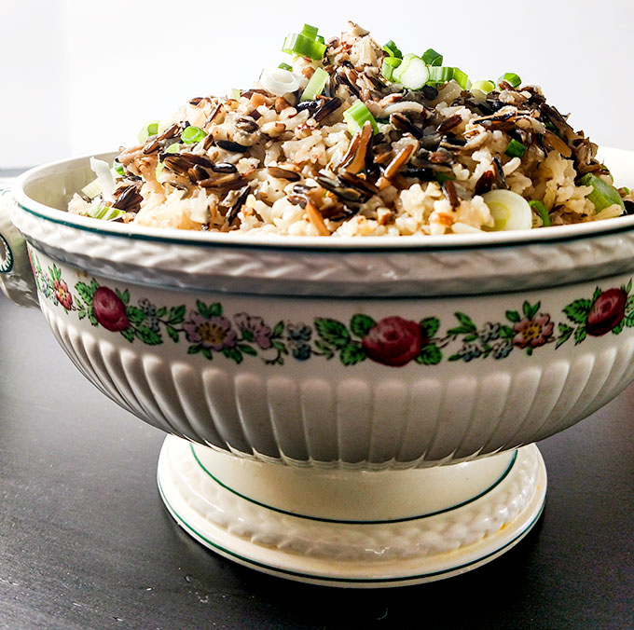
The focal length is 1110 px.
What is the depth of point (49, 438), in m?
0.46
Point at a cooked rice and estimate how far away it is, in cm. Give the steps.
Position in the image: (316, 155)
Edge pixels: (74, 197), (596, 150)
Span in the image = sqrt((596 - 74)^2 + (197 - 150)^2) = 524 px
Real span ≈ 16.9 cm
Distance = focal length * real span / span in the image = 1110 * 16.9 / 524 = 35.8 cm
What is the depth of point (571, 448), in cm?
45.6
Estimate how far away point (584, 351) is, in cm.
33.1
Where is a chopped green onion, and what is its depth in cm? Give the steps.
Position in the image: (508, 210)
Edge pixels: (484, 194), (531, 226)
Span in the image = sqrt((531 - 484)^2 + (226 - 194)^2) = 57 px
Real span ≈ 1.8 cm
Distance = focal length * real span / span in the image = 1110 * 1.8 / 57 = 35.1 cm
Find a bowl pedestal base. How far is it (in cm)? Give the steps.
Position in the image: (353, 513)
Edge pixels: (166, 505), (535, 519)
Span in the image = sqrt((535 - 166)^2 + (519 - 505)^2) = 369 px
Real span ≈ 12.8 cm
Distance = focal length * real span / span in the image = 1110 * 12.8 / 369 = 38.5 cm
